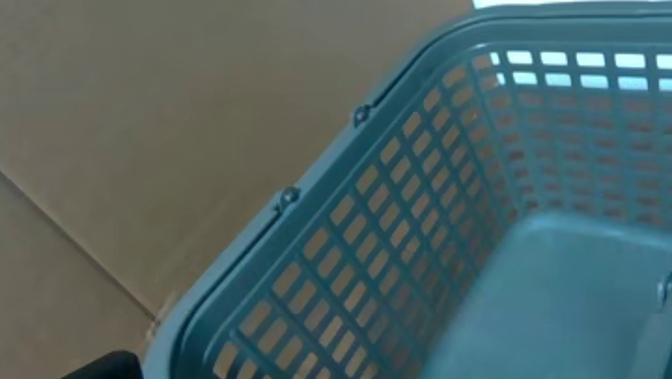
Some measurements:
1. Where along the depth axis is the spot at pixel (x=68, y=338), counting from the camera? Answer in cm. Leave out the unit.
51.9
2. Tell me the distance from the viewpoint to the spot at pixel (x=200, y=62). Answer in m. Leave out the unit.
0.561
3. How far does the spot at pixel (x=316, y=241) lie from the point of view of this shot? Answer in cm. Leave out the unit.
49.1
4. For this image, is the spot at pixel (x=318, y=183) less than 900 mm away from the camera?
yes
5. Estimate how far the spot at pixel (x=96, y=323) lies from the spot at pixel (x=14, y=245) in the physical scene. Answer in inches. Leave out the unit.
3.7
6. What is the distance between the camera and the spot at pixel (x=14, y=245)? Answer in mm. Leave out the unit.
482
